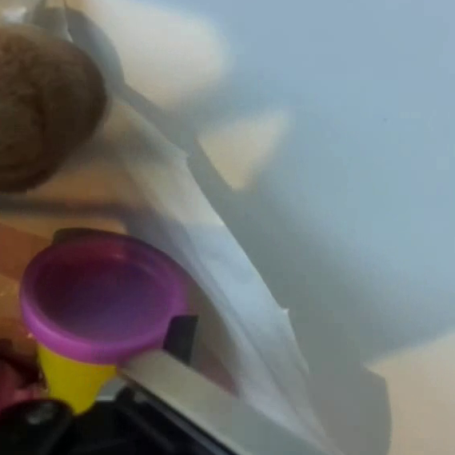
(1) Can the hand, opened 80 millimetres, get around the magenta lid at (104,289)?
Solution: yes
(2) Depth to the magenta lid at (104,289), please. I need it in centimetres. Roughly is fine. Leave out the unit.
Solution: 18
